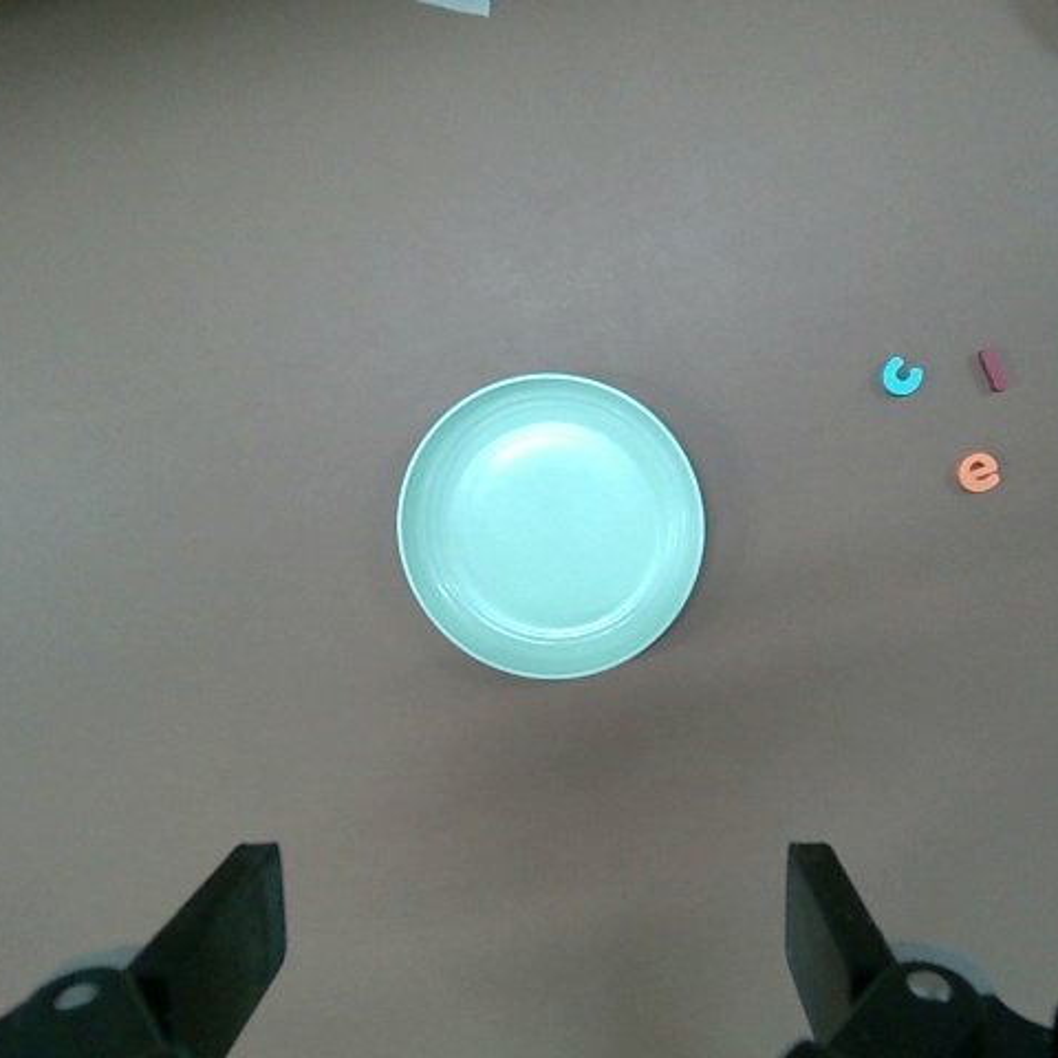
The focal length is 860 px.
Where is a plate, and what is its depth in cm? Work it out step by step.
Location: (552, 523)
Opposite edges: (397, 526), (704, 526)
Apparent size = 704 − 397 = 307 px
True size ≈ 19.7 cm
Depth = focal length × true size / apparent size = 860 × 19.7 / 307 = 55.2 cm
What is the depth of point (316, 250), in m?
0.555
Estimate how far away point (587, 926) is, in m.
0.609
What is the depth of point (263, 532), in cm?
58.1
